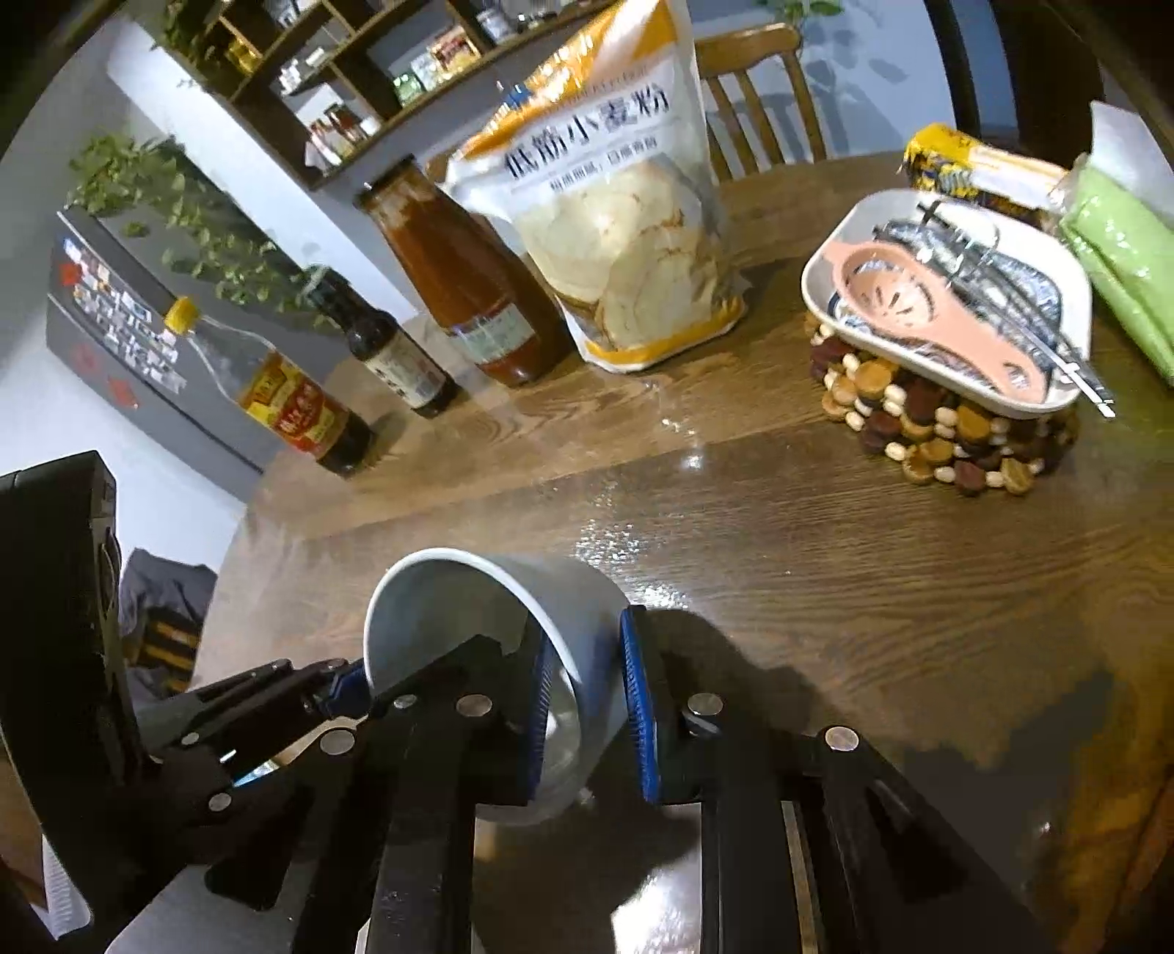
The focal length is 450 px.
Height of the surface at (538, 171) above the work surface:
135 millimetres
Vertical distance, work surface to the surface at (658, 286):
56 millimetres
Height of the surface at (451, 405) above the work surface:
0 millimetres
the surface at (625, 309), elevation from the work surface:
50 millimetres
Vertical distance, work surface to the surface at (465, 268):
101 millimetres
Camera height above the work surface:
183 millimetres
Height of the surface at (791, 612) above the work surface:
0 millimetres
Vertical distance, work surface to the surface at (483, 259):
98 millimetres
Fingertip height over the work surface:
69 millimetres
